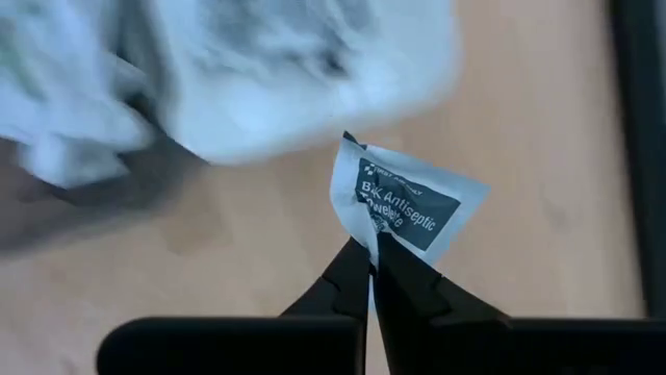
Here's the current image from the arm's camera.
### How far back from the lens is the small white packet at x=409, y=203? Round it.
11 centimeters

### Let me check the distance from the surface at x=621, y=118 to the small white packet at x=409, y=203. Round it.
25 centimeters

### What's the distance to the surface at x=113, y=229 from the camera position? Round it.
24 centimeters

### Find the depth of the surface at x=603, y=48. Round it.
24 centimeters

### The surface at x=614, y=103 — depth? Round it.
25 centimeters

